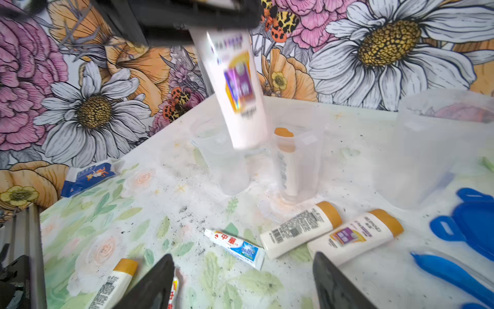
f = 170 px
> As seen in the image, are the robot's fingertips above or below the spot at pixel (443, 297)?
Above
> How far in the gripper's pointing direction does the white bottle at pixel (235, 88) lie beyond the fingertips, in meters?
0.078 meters
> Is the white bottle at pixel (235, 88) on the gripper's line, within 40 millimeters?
No
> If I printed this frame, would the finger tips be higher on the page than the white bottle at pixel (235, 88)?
No
